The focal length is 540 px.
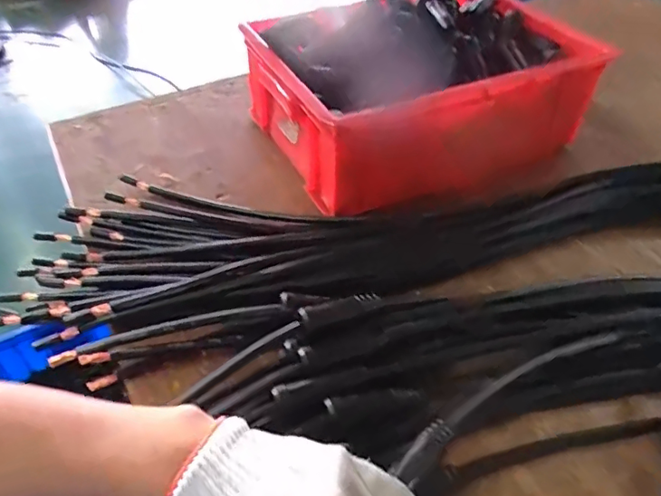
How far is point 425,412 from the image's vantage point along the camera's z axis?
1.498 feet

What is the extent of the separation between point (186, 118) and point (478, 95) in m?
0.448

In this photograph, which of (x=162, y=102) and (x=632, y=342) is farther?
(x=162, y=102)

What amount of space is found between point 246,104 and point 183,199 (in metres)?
0.254

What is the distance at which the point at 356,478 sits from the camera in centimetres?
32.7

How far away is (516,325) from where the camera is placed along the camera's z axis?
51.1 cm

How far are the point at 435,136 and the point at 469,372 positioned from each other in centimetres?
28.5

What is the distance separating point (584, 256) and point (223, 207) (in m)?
0.416

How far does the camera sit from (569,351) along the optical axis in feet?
1.631

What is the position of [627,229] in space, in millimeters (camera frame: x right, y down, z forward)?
(336, -22, 637)

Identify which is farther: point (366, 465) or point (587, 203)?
point (587, 203)

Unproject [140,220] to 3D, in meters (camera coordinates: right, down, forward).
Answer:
(-0.225, -0.033, 0.630)

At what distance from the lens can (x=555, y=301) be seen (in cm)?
53.6

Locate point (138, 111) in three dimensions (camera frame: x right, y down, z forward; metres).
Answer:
(-0.302, -0.215, 0.831)

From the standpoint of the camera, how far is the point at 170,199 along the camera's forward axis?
67.3 cm

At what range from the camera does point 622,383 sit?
49.9 cm

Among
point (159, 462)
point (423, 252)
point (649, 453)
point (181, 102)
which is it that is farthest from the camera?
point (181, 102)

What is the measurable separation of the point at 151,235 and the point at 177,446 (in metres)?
0.342

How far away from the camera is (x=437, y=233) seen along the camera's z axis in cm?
59.6

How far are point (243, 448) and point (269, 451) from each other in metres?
0.016

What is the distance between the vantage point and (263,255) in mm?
559

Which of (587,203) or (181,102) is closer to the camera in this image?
(587,203)

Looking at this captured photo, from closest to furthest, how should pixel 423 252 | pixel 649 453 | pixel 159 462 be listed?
pixel 159 462 → pixel 649 453 → pixel 423 252
